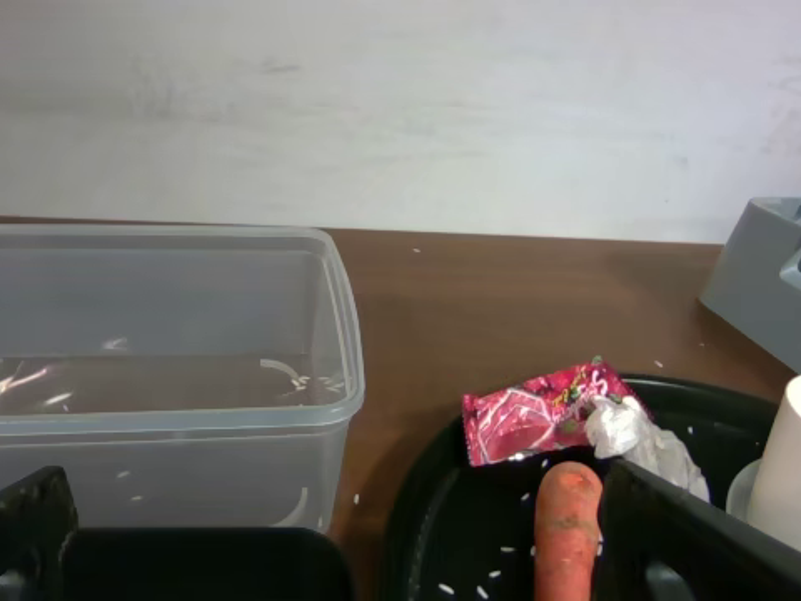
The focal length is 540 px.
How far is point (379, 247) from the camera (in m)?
0.596
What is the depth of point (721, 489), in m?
0.319
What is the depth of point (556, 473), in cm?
28.8
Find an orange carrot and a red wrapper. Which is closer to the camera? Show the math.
Orange carrot: at (568, 498), depth ≈ 27.2 cm
Red wrapper: at (524, 419), depth ≈ 33.8 cm
Comparison: 27.2 < 33.8
Closer: orange carrot
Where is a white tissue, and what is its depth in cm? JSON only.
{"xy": [624, 434], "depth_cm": 31.9}
